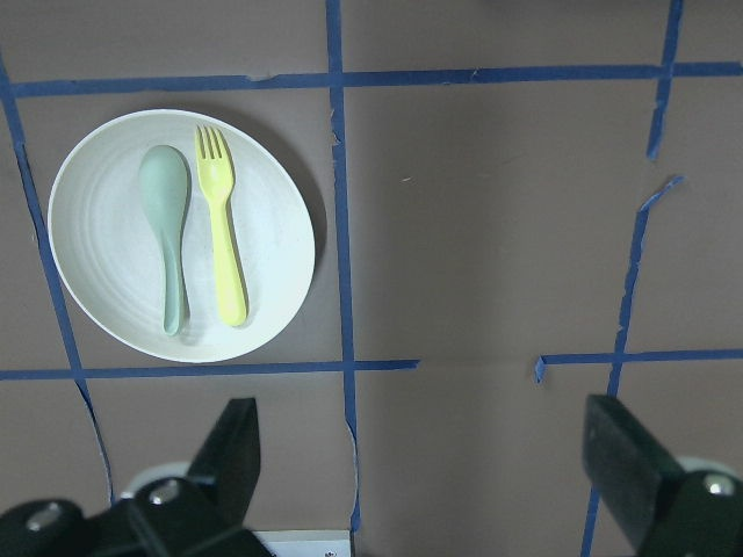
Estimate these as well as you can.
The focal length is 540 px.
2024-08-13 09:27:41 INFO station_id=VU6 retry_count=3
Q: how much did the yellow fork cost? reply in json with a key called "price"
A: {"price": "can't tell from the photo"}
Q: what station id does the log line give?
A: the station id is VU6.
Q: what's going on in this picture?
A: a white plate holding a green spoon and a yellow fork sits on a brownish surface marked with blue tape, with dark gripper fingers at the bottom edge.
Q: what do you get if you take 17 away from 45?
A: 45 minus 17 is 28.
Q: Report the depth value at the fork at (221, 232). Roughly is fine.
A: 0.42 m.
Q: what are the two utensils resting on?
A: a white plate
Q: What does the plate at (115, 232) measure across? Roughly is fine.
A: 0.20 m.
